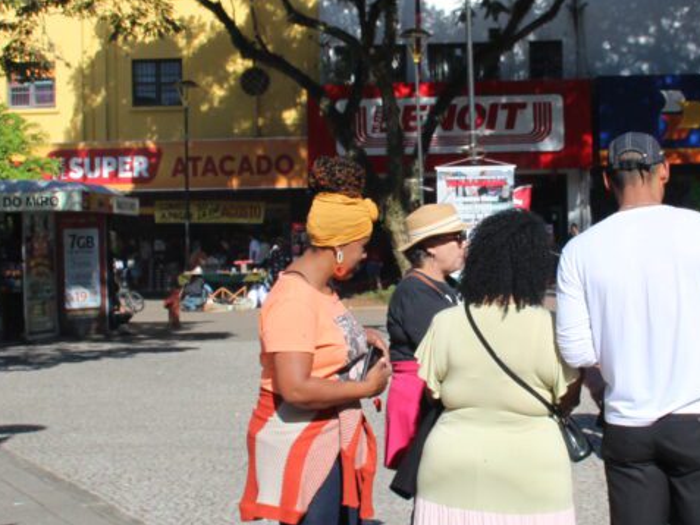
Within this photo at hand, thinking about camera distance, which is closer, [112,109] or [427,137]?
[427,137]

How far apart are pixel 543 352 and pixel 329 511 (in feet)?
3.42

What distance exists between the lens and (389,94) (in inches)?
1038

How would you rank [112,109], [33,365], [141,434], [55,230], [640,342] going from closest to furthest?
1. [640,342]
2. [141,434]
3. [33,365]
4. [55,230]
5. [112,109]

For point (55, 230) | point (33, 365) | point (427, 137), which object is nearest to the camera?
point (33, 365)

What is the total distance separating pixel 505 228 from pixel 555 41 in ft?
93.4

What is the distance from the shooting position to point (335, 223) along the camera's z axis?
4.54 metres

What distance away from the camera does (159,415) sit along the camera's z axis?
12788mm

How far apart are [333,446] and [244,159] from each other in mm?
28889

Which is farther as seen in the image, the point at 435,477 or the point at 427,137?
the point at 427,137

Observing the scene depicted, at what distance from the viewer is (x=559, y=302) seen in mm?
4022

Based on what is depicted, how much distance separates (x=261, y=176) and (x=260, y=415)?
2857 centimetres

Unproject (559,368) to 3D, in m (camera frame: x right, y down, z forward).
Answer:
(0.62, 0.32, 3.98)

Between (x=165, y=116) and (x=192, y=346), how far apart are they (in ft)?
45.9

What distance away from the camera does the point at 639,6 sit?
31910 millimetres

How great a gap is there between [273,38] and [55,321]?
42.9 ft

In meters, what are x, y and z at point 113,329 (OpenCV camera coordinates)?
(-4.15, 1.17, 24.19)

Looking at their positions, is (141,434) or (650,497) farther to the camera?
(141,434)

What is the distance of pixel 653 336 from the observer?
400cm

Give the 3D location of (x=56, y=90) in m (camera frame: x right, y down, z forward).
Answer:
(-7.33, -4.33, 34.47)

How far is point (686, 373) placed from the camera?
401cm

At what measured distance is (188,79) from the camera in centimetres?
3385

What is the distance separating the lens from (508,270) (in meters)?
3.97
